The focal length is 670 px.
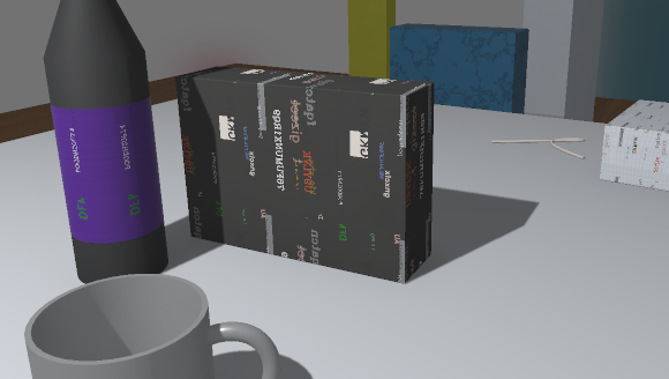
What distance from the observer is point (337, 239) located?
0.564 m

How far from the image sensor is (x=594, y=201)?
27.83 inches

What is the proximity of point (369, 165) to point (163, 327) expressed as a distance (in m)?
0.206

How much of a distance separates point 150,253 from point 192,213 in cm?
8.3

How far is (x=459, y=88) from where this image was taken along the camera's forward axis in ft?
6.359

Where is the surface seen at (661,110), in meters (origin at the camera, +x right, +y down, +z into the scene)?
(0.401, -0.097, 0.809)

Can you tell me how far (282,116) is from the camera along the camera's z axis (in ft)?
1.812

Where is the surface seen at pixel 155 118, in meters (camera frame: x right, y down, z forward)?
(-0.301, -0.119, 1.117)

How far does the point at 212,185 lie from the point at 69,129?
0.142 metres

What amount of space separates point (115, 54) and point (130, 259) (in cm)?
16.6

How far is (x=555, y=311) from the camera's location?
49.9cm

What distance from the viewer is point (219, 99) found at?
0.579 meters

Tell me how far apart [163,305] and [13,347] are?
6.07 inches

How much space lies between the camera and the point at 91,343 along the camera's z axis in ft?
1.284

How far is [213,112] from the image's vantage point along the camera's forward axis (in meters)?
0.586

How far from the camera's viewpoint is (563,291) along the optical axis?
1.728ft

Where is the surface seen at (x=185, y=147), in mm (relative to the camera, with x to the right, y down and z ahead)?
(-138, -39, 615)
